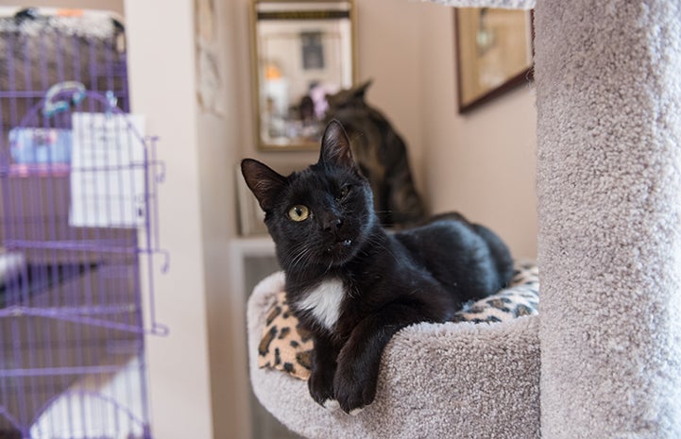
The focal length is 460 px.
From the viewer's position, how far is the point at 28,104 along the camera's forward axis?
5.08 ft

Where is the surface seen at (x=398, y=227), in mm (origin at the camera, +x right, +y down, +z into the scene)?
(196, 29, 1556)

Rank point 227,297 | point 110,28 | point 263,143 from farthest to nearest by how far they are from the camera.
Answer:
point 263,143, point 227,297, point 110,28

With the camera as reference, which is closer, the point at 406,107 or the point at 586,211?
the point at 586,211

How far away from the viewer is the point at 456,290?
0.83 m

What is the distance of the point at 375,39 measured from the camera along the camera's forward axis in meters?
2.03

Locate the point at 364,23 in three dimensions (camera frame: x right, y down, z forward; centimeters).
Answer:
(10, -87, 201)

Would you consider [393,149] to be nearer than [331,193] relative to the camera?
No

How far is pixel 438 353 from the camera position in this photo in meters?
0.57

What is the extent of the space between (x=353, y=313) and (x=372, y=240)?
118 millimetres

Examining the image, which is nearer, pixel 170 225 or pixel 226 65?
pixel 170 225

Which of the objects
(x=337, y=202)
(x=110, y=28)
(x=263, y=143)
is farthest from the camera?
(x=263, y=143)

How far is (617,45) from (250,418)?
155cm

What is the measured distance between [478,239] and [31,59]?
134cm

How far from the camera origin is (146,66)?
1220 millimetres

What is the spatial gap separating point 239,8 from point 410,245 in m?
1.59

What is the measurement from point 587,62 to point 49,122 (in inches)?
57.2

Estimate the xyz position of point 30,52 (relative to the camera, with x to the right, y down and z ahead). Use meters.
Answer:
(-0.87, -0.47, 1.29)

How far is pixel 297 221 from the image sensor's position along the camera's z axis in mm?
689

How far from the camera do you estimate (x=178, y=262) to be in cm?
128

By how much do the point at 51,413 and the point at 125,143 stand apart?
2.83 feet

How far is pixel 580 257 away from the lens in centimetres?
49

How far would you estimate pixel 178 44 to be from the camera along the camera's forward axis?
1223mm
